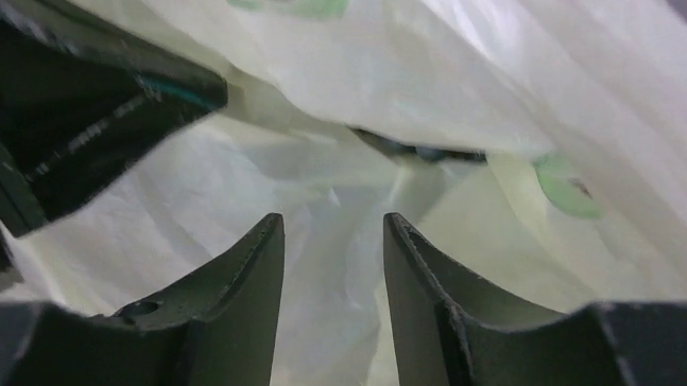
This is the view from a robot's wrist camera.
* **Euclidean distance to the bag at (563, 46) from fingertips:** 142 millimeters
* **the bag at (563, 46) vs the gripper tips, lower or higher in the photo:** higher
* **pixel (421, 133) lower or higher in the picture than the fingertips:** higher
